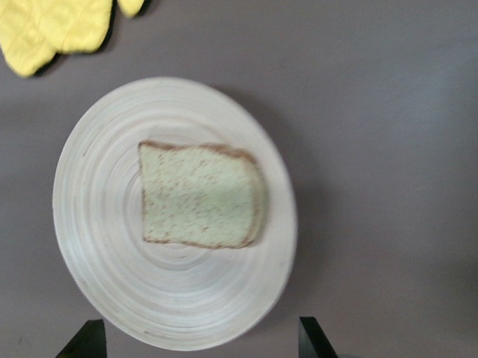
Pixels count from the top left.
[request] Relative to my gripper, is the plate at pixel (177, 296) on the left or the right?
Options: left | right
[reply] left
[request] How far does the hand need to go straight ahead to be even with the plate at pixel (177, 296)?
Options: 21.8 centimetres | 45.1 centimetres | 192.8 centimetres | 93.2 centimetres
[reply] 21.8 centimetres
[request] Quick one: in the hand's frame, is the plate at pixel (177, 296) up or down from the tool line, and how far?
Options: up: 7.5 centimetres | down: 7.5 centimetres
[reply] down: 7.5 centimetres
